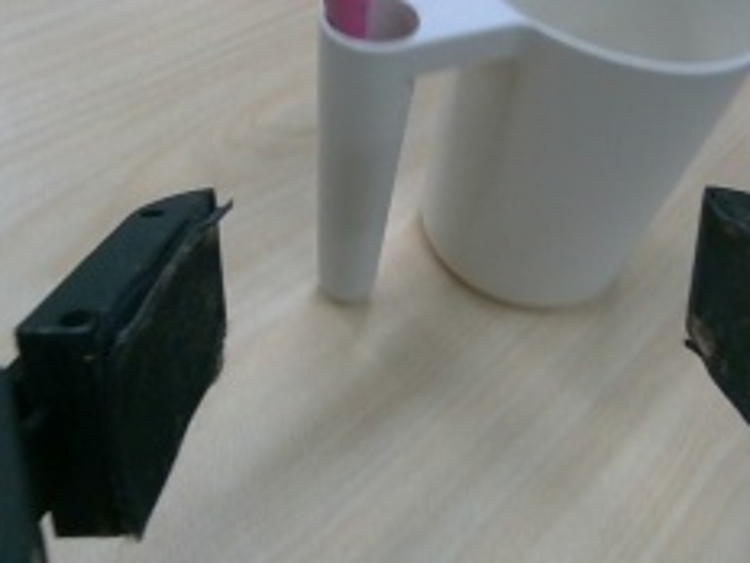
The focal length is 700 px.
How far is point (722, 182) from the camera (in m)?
0.278
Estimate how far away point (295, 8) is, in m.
0.317
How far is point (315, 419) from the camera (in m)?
0.187
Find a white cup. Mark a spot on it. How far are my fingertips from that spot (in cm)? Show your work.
Where the fingertips would meet: at (464, 228), depth ≈ 11.4 cm
White cup: at (577, 98), depth ≈ 16.0 cm
Ahead = object depth - fingertip depth = 16.0 - 11.4 = 4.6 cm
Right of the fingertips ≈ 3.0 cm
Down from the fingertips ≈ -2.6 cm
Distance = √(ahead² + right² + down²) = √(4.6² + 3.0² + (-2.6)²) = 6.1 cm
